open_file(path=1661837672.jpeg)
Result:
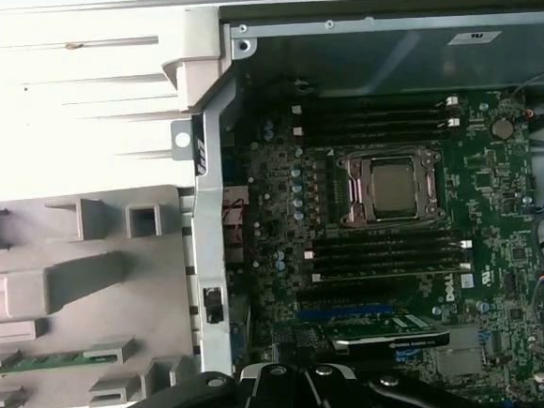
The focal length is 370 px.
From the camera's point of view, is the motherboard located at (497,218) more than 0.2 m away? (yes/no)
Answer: Yes
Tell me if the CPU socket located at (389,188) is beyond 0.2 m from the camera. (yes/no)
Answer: Yes
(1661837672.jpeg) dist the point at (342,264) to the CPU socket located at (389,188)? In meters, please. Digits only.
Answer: 0.086
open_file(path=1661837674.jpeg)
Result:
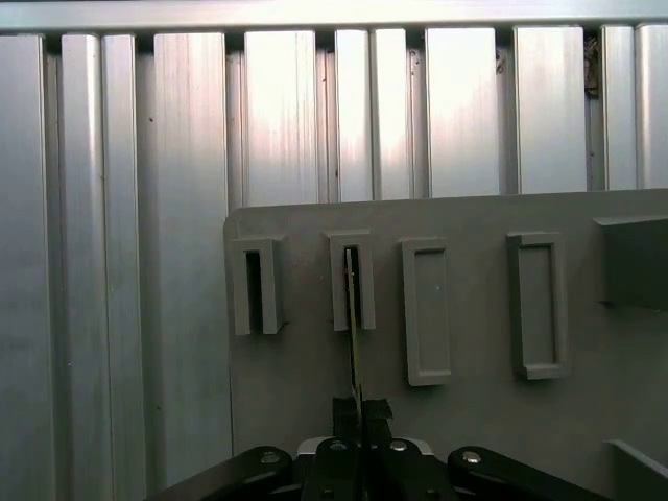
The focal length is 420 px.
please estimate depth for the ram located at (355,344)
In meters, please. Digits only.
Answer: 0.156
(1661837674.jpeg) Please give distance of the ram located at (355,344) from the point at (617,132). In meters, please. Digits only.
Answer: 0.151
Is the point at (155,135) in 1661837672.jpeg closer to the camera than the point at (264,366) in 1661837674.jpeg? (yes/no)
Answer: No
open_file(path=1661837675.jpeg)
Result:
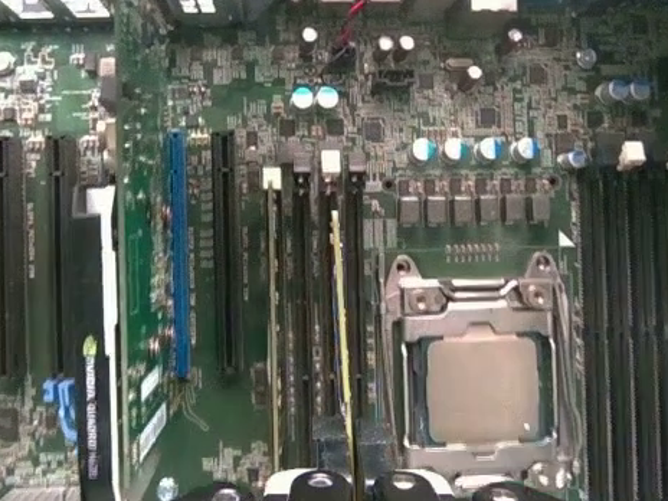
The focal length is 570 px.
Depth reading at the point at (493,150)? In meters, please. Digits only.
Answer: 0.219
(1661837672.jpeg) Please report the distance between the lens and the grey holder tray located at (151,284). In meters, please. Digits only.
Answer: 0.364
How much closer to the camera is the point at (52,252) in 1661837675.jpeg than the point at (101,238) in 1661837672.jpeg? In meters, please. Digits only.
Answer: 0.152
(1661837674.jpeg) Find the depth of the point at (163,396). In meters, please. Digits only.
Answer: 0.180
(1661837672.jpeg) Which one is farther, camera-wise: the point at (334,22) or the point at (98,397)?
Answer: point at (98,397)
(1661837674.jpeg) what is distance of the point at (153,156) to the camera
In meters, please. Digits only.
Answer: 0.183
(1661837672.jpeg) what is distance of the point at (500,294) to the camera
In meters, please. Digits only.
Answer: 0.360
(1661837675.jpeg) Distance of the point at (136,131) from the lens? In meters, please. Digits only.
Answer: 0.157
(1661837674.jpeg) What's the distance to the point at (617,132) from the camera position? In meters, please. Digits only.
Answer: 0.183
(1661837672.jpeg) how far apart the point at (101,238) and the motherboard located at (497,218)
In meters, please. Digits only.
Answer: 0.388
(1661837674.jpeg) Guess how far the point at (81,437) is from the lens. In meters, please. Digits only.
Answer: 0.179
